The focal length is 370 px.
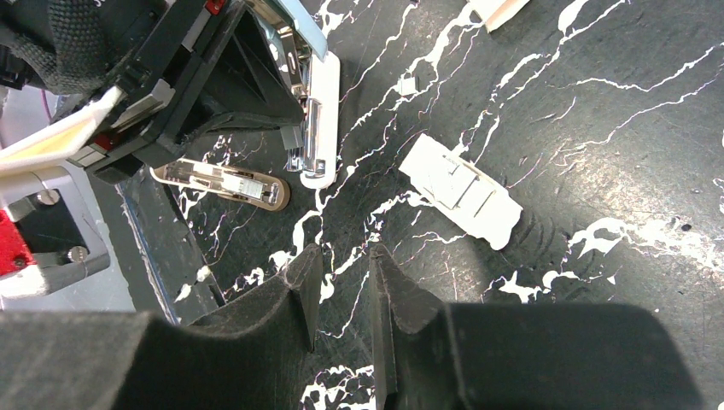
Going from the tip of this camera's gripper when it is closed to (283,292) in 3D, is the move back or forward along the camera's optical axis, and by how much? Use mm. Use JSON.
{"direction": "back", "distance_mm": 56}

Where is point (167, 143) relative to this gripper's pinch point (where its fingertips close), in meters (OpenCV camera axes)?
(-0.070, -0.044, -0.003)

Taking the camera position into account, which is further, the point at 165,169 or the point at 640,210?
the point at 165,169

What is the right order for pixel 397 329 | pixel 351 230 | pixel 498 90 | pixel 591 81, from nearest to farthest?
1. pixel 397 329
2. pixel 591 81
3. pixel 498 90
4. pixel 351 230

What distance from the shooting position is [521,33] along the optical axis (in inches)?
8.57

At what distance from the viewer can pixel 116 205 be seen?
0.454 metres

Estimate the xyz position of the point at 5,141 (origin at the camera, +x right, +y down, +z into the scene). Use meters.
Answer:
(-0.674, -0.127, 0.691)

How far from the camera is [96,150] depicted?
0.511 feet

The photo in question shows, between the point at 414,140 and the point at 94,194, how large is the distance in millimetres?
458

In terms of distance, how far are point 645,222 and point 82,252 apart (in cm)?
24.1

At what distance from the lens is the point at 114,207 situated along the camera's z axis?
0.456m

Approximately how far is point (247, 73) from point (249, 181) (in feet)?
0.398

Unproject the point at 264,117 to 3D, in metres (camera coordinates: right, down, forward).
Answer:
(-0.056, -0.052, 0.211)

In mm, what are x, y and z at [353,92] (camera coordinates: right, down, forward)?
(-7, -87, 279)

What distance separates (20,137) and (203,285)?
0.573 metres

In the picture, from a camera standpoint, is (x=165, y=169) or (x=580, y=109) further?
(x=165, y=169)

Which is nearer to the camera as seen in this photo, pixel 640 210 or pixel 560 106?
pixel 640 210

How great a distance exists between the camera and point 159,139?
0.144 meters

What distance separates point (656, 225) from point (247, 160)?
29.9cm

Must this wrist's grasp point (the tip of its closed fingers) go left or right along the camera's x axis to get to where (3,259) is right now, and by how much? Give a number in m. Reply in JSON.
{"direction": "left", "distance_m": 0.091}

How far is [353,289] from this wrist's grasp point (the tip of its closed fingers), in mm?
126

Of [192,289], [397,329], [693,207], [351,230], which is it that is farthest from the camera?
[192,289]

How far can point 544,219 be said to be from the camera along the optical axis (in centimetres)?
20.5

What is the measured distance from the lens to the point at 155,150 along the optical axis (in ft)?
0.488

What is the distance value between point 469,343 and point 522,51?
0.228 m

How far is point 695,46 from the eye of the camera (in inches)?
6.92

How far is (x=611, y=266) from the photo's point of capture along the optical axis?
7.38 inches
